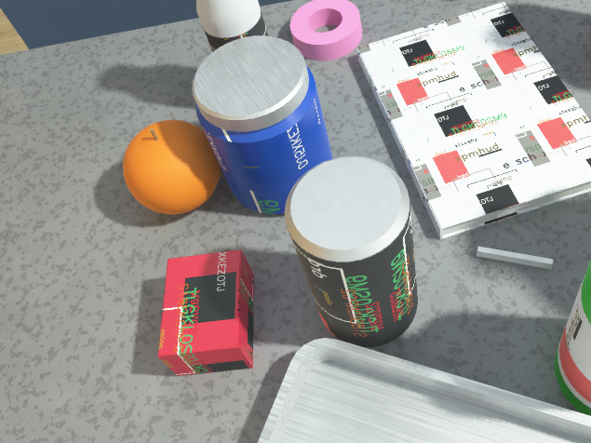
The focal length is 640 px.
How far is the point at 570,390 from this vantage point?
0.36m

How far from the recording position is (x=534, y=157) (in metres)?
0.45

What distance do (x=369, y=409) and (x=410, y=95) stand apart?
24.8 cm

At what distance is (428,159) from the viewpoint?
47.0 cm

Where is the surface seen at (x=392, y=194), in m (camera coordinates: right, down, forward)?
(0.050, -0.014, 0.330)

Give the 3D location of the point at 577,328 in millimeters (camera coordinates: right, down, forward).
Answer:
(141, 53, 320)

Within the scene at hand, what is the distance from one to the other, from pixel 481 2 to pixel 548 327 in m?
0.32

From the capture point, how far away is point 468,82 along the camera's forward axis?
19.83 inches

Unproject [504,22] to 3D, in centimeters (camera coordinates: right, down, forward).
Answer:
(17.7, -16.8, 53.2)

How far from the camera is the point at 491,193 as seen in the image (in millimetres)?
444

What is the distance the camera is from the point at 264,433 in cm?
37.5

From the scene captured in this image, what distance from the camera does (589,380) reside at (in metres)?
0.33

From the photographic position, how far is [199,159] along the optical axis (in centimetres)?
46.3

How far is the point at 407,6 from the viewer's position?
0.59m

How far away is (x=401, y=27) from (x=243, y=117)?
0.800ft
